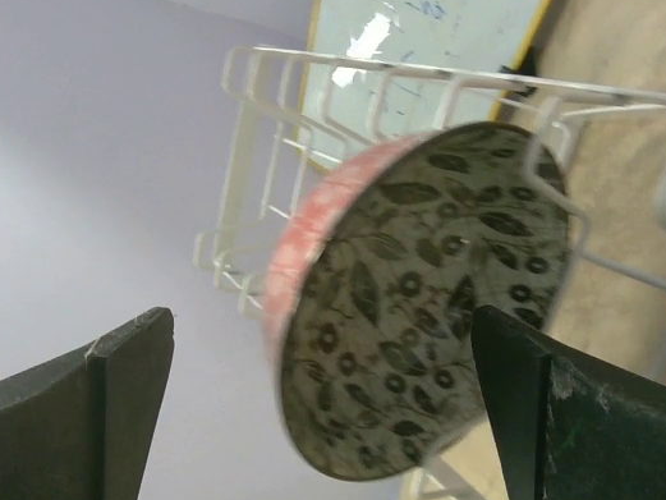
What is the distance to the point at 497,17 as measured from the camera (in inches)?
15.75

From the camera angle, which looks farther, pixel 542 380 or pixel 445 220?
pixel 445 220

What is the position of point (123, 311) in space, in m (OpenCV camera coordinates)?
(-0.240, 0.070, 0.566)

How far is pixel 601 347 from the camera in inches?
8.35

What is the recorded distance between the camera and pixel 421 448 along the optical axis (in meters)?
0.173

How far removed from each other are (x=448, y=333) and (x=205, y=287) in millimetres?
426

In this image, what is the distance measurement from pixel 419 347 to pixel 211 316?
41.5 centimetres

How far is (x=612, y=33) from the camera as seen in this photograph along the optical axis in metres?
0.287

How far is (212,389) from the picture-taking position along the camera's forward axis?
551 millimetres

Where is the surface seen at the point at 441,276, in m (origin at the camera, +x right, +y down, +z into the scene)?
(0.043, 0.011, 0.198)

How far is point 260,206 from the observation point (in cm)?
60.1

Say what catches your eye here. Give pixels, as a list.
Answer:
- rack (446, 101)

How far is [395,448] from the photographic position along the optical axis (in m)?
0.170

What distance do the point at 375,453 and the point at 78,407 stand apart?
4.04 inches

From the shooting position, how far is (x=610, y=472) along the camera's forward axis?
7.7 cm

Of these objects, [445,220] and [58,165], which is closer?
[445,220]

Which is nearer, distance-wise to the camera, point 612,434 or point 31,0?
point 612,434

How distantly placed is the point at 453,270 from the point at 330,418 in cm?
7.7
